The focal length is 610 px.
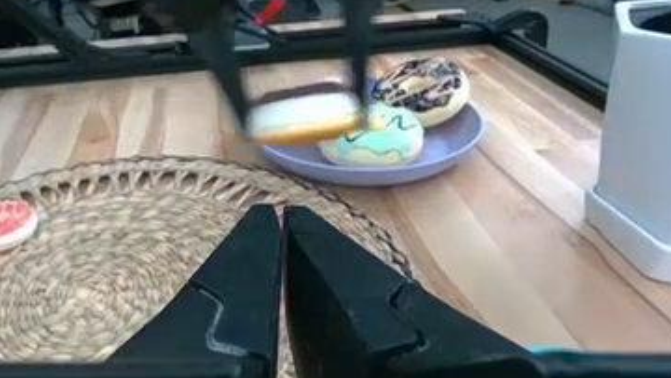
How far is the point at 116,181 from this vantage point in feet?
1.524

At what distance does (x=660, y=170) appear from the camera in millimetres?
367

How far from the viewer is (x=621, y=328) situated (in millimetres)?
347

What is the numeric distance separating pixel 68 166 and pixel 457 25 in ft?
1.749

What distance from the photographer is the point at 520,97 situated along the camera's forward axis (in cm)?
63.1

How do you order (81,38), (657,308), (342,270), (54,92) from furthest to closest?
(81,38) > (54,92) > (657,308) > (342,270)

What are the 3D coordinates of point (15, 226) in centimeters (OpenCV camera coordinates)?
(-21.2, 2.6, 37.8)

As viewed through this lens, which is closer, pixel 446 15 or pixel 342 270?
pixel 342 270

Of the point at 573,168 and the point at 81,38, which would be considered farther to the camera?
the point at 81,38

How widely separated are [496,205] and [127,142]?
321 mm

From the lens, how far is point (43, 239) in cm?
39.0

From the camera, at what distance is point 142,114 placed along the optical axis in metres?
0.602

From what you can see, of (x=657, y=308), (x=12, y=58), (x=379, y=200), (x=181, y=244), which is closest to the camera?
(x=657, y=308)

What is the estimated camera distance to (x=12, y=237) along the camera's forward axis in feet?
1.218

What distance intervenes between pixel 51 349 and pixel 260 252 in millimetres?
274

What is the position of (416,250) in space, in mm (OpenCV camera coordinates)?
(49, 38, 401)

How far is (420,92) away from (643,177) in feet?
0.663

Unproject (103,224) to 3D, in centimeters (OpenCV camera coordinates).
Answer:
(-16.3, 2.5, 40.9)

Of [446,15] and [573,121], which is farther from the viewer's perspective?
[446,15]

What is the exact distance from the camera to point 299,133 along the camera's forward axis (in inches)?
9.45

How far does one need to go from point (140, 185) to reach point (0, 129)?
22.5 centimetres

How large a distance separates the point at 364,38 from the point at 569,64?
50.1 cm

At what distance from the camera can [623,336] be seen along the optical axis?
0.341 meters
